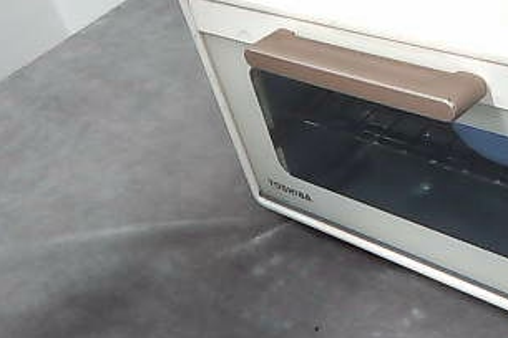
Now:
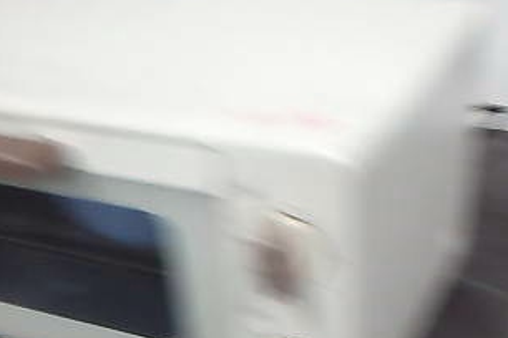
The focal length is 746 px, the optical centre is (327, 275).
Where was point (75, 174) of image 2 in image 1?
[496, 112]
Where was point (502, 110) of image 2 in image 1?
out of view
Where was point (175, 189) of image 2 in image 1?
out of view
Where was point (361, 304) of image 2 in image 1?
out of view
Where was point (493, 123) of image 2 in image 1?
out of view
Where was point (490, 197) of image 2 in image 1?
out of view
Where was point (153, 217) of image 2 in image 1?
out of view
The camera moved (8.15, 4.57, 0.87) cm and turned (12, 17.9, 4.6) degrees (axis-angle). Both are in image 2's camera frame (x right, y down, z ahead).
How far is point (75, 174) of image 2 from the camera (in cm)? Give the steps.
Match in image 1: (496, 112)
Lens distortion: small
With the camera's turn undone = (496, 112) rotated by (-12, -17.9, -4.6) degrees = (251, 270)
Disparity in x = 251 − 75 = 176 px
Pixels from centre = 251 − 327 = -76 px
Depth = (focal length × move right − pixels from centre × move ahead) ÷ disparity = (746 × 8.15 − (-76) × 0.87) ÷ 176 = (6079.9 − (-66.12)) ÷ 176 = 6146.02 ÷ 176 = 34.9 cm
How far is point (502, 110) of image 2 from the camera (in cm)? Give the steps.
Match in image 1: out of view, so can't triangulate
Estimated depth ≈ 73.1 cm
